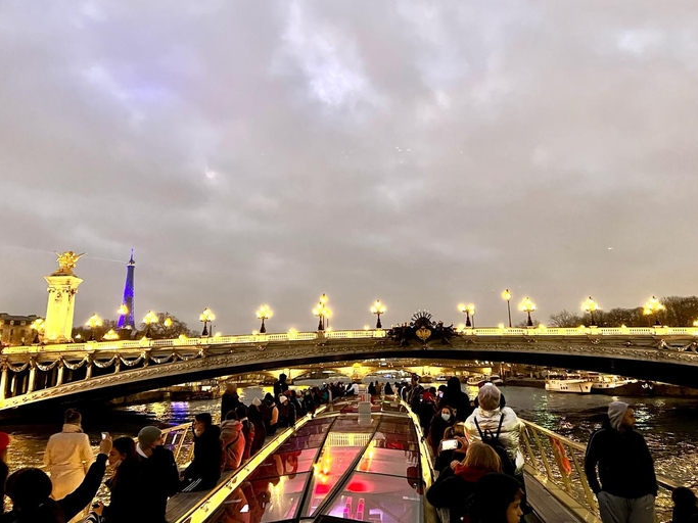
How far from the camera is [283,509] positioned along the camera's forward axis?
3.78 metres

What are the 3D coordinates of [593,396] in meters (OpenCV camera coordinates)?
(28.21, 15.66, 50.68)

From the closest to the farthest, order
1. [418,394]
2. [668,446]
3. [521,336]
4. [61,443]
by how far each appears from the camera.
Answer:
[61,443] → [418,394] → [668,446] → [521,336]

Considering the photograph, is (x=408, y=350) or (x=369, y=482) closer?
(x=369, y=482)

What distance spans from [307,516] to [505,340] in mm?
32973

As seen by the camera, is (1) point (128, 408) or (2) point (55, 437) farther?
(1) point (128, 408)

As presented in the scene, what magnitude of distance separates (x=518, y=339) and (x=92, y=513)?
108 feet

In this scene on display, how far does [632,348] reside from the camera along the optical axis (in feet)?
96.9

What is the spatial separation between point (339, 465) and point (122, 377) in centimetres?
3316

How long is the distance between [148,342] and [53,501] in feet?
120

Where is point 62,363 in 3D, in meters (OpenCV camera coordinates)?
(-22.57, 8.05, 35.52)

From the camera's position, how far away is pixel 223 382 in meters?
71.0

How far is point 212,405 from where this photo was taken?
50372mm

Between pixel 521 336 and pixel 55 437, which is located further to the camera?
pixel 521 336

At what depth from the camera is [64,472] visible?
570 cm

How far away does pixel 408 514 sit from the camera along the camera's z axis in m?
3.91

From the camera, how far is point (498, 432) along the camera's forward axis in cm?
452

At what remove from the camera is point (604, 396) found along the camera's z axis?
50562 mm

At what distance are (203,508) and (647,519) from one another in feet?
13.3

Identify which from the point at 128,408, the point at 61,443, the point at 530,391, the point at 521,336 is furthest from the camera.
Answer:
the point at 530,391

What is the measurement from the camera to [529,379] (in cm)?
7445

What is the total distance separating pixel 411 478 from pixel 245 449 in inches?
190

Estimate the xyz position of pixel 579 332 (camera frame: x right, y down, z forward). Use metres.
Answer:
(17.00, 5.25, 32.32)
